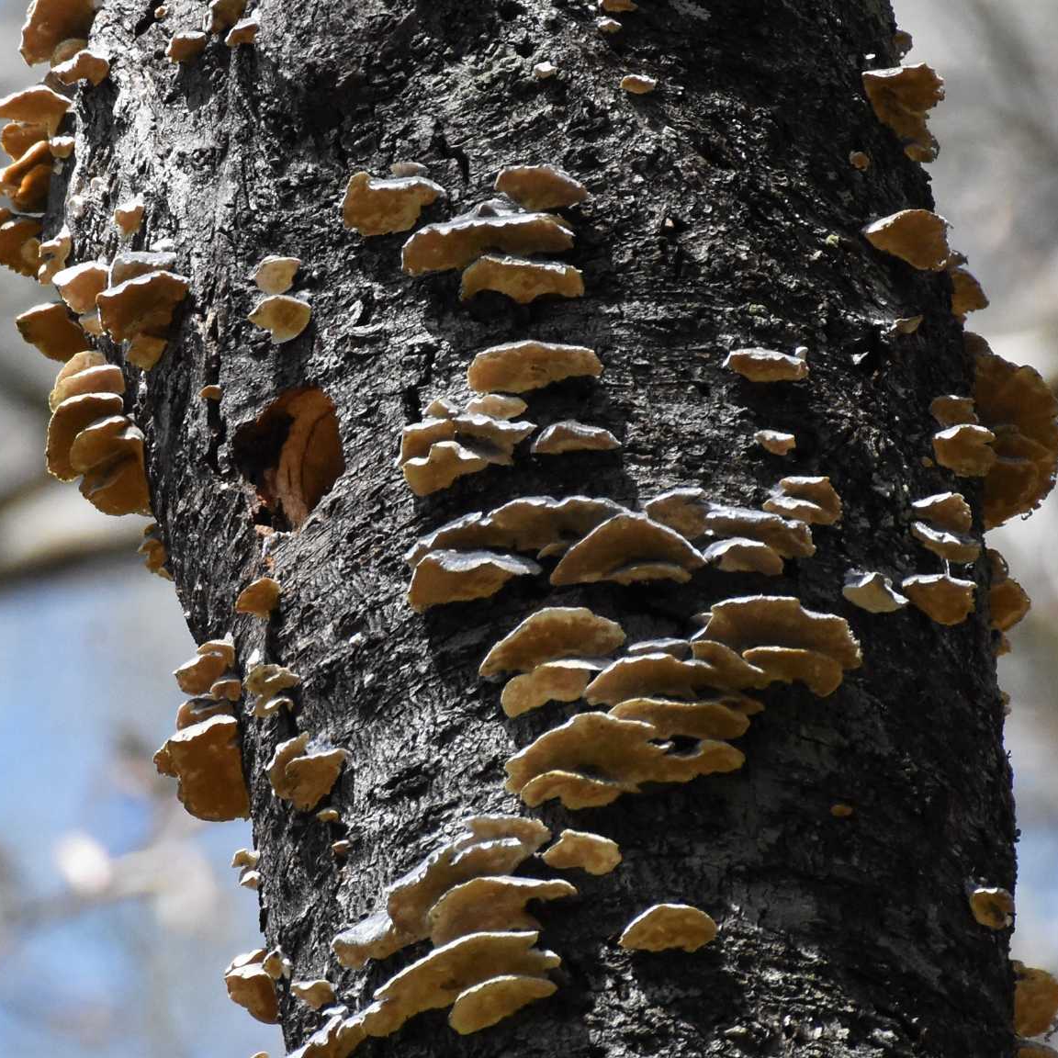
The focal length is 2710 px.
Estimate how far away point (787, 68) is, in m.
0.55
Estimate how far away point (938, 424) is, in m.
0.54
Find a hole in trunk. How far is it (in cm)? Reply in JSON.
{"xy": [291, 455], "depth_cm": 55.8}
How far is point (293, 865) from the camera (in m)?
0.54
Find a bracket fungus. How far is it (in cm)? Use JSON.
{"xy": [609, 761], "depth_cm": 50.7}
